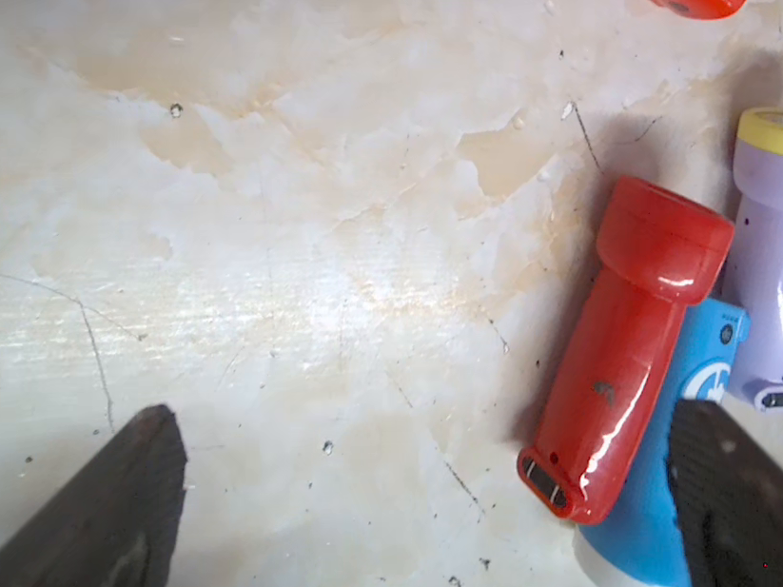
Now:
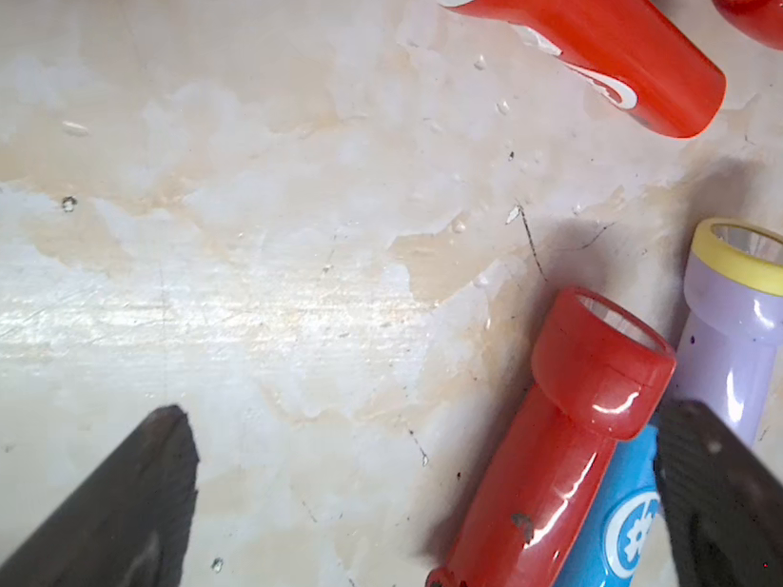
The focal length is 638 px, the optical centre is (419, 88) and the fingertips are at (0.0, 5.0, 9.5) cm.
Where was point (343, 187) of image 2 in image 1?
[412, 89]
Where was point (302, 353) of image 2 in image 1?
[387, 245]
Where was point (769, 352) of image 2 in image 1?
out of view
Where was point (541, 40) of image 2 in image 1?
out of view
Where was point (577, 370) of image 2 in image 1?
[643, 244]
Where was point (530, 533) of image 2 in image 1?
[612, 399]
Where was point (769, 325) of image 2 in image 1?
out of view
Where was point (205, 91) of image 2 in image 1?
[285, 2]
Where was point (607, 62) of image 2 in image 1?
out of view
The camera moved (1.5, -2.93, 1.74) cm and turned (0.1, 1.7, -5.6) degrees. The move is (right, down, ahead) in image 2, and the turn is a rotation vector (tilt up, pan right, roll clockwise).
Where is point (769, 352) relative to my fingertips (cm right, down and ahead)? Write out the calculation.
Same point in image 1: out of view, so can't triangulate
Depth ~ 25.4 cm
Right of the camera ~ 13.9 cm
Down from the camera ~ 9.9 cm
Offset = (right, down, depth) - fingertips = (13.9, 9.9, 25.4) - (0.0, 5.0, 9.5) = (13.9, 4.9, 15.9) cm
If I closed now, would that point be between the fingertips? no
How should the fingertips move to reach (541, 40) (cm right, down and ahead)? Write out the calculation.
Same point in image 1: out of view, so can't triangulate
Depth ~ 19.1 cm
Right of the camera = (x - centre x) * depth / focal length = (541 - 419) * 19.1 / 638 = 3.7 cm
Down from the camera = (y - centre y) * depth / focal length = (40 - 88) * 19.1 / 638 = -1.4 cm
Offset = (right, down, depth) - fingertips = (3.7, -1.4, 19.1) - (0.0, 5.0, 9.5) = (3.7, -6.4, 9.6) cm
If I closed now, would that point be between the fingertips? no
